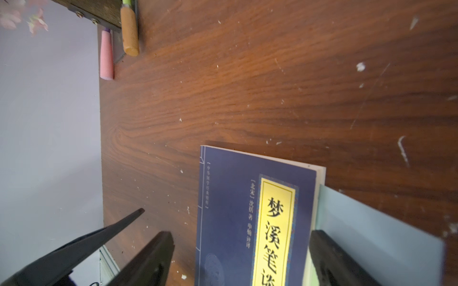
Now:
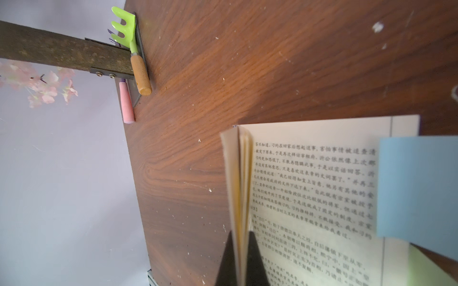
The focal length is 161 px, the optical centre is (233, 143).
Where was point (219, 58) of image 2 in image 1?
[218, 43]
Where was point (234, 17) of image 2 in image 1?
[241, 7]
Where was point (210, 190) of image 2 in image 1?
[182, 171]
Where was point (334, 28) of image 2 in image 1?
[327, 54]
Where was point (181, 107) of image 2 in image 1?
[168, 81]
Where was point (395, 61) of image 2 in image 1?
[365, 101]
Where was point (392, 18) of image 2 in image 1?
[373, 63]
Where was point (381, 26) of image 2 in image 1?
[363, 67]
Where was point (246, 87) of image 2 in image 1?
[237, 82]
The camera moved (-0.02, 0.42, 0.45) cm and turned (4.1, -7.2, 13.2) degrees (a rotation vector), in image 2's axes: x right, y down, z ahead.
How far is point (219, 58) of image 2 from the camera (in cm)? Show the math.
In image 1: (218, 43)
Lens distortion: small, but non-square pixels can throw off triangulation
Estimated depth ≈ 17.6 cm
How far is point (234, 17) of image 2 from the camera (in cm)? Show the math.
In image 1: (241, 7)
Lens distortion: small, but non-square pixels can throw off triangulation
Estimated depth ≈ 15.5 cm
